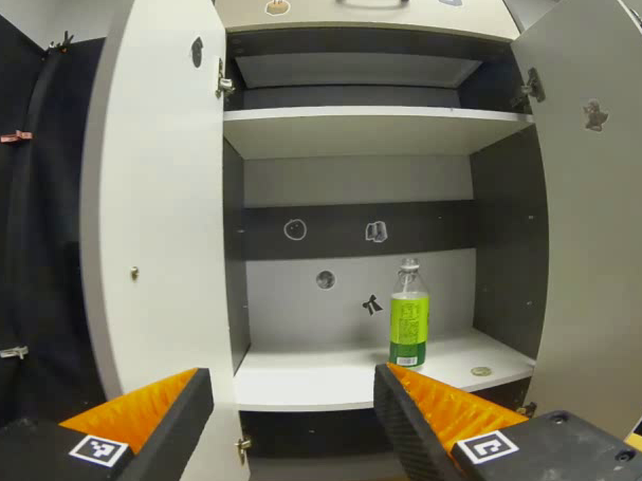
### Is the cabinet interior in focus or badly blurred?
Mostly in focus

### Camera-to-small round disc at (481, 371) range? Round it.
Around 48cm

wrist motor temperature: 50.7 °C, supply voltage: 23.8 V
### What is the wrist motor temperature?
50.7 °C

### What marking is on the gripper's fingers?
Black and white square markers

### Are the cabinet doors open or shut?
Open

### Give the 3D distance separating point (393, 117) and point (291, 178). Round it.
Around 29cm

